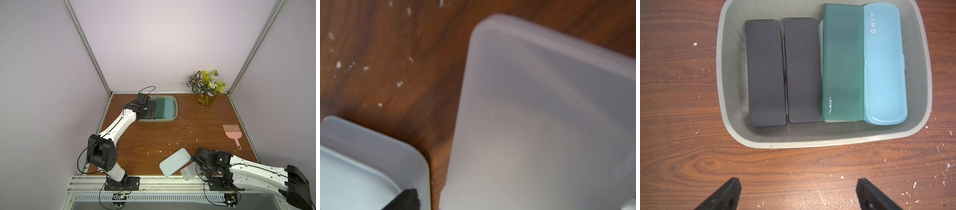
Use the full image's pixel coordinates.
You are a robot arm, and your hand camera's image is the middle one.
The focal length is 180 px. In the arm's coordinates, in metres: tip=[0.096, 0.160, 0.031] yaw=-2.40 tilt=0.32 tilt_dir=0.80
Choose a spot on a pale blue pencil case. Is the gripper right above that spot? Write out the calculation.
Pale blue pencil case: pixel (355, 180)
Where the gripper would land: (501, 168)
Gap right in the image ≈ -0.081 m
Gap up in the image ≈ -0.001 m
Image right, in the arm's axes = (cos(yaw), sin(yaw)) = (cos(-2.40), sin(-2.40)) = (-0.737, -0.675)
Image up, in the arm's axes = (-sin(yaw), cos(yaw)) = (0.675, -0.737)
Move = gap right × image right + gap up × image up = -0.081 × (-0.737, -0.675) + (-0.001) × (0.675, -0.737) = (0.059, 0.055) m
Goal = tip + move = (0.096, 0.160) + (0.059, 0.055) = (0.155, 0.215) m
Distance to move = √(0.059² + 0.055²) = 0.081 m
Lined up (within 0.02 m)? 0.081 ≥ 0.02, so no
